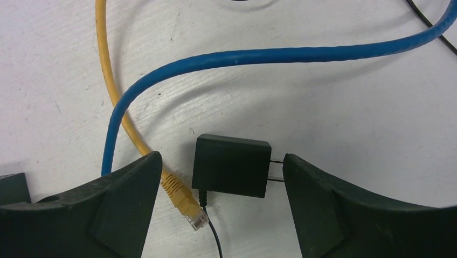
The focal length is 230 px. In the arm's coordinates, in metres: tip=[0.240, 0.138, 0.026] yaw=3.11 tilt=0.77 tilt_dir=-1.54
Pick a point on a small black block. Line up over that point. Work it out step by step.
Small black block: pixel (232, 158)
Where the gripper would land: (222, 157)
Error right in the picture ≈ 0.007 m
Error up in the picture ≈ -0.001 m
Picture right, in the arm's axes = (cos(yaw), sin(yaw)) = (cos(3.11), sin(3.11)) = (-1.000, 0.032)
Picture up, in the arm's axes = (-sin(yaw), cos(yaw)) = (-0.032, -1.000)
Move = error right · picture right + error up · picture up = 0.007 · (-1.000, 0.032) + (-0.001) · (-0.032, -1.000) = (-0.007, 0.001) m
New position = tip + move = (0.240, 0.138) + (-0.007, 0.001) = (0.233, 0.139) m
Length of the move = √((-0.007)² + 0.001²) = 0.007 m
Already lined up (within 0.02 m)? 0.007 < 0.02, so yes
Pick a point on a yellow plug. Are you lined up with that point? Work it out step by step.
Yellow plug: pixel (178, 192)
Where the gripper would land: (222, 157)
Error right in the picture ≈ -0.031 m
Error up in the picture ≈ -0.028 m
Picture right, in the arm's axes = (cos(yaw), sin(yaw)) = (cos(3.11), sin(3.11)) = (-1.000, 0.032)
Picture up, in the arm's axes = (-sin(yaw), cos(yaw)) = (-0.032, -1.000)
Move = error right · picture right + error up · picture up = -0.031 · (-1.000, 0.032) + (-0.028) · (-0.032, -1.000) = (0.032, 0.027) m
New position = tip + move = (0.240, 0.138) + (0.032, 0.027) = (0.272, 0.165) m
Length of the move = √(0.032² + 0.027²) = 0.042 m
Lined up (within 0.02 m)? 0.042 ≥ 0.02, so no
